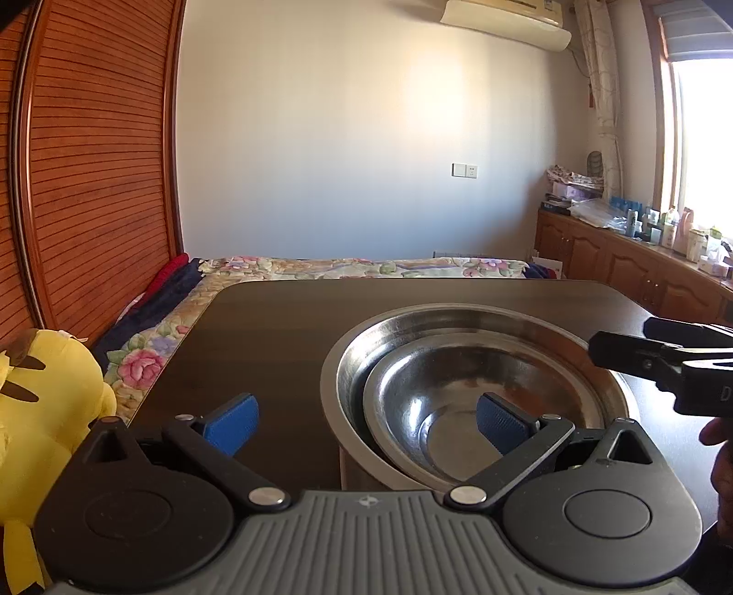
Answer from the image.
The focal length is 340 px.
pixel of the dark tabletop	column 283, row 330
